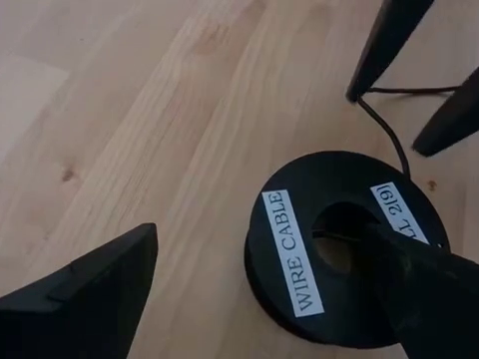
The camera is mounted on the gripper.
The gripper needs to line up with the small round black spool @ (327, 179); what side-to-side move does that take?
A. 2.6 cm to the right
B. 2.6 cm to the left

A

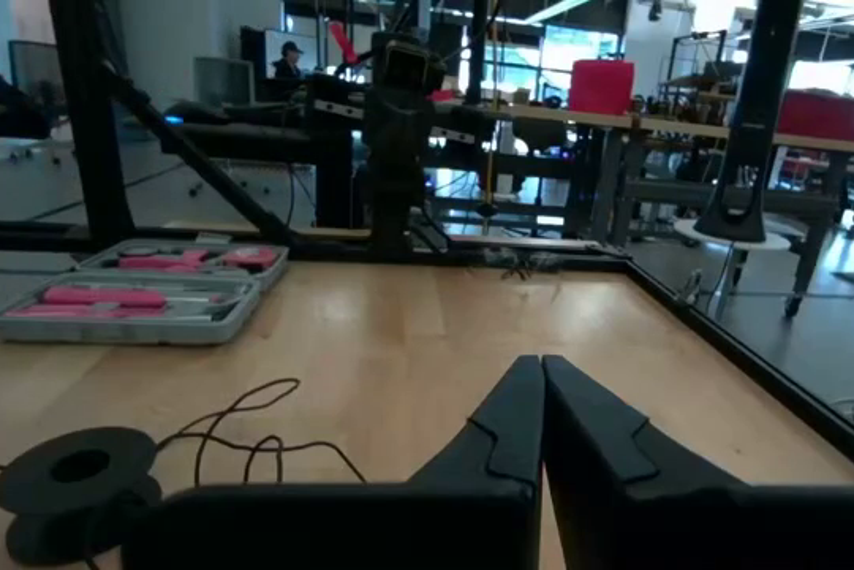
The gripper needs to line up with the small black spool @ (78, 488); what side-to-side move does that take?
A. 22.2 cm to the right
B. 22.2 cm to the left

B

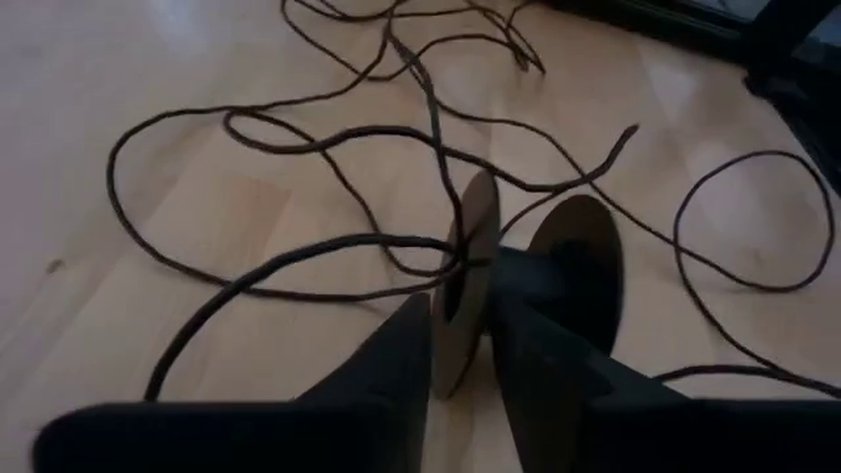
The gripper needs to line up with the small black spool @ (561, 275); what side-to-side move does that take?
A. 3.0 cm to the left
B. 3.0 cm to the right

B

